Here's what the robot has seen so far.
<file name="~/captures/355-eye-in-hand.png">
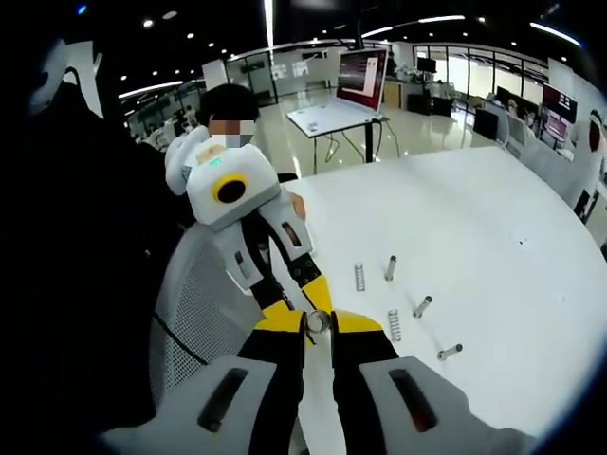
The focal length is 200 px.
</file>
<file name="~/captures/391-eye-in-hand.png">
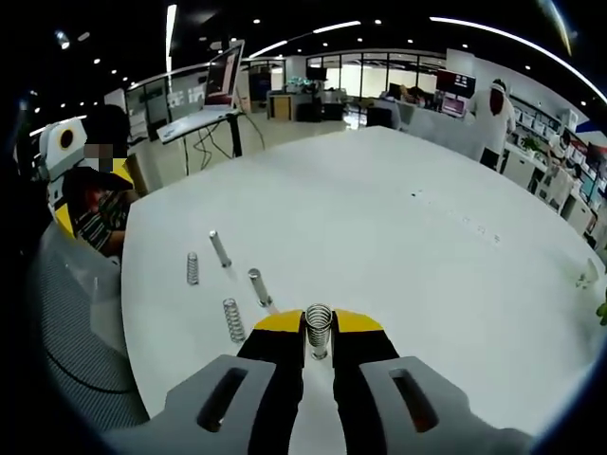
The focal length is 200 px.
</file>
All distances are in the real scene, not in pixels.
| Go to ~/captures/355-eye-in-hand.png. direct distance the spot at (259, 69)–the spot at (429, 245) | 638.5 cm |
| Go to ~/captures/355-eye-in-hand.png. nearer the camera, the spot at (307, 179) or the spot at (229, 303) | The spot at (229, 303) |
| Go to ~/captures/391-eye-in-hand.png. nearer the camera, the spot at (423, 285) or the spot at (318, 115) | The spot at (423, 285) |
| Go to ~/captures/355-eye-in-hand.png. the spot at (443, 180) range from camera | 52.4 cm |
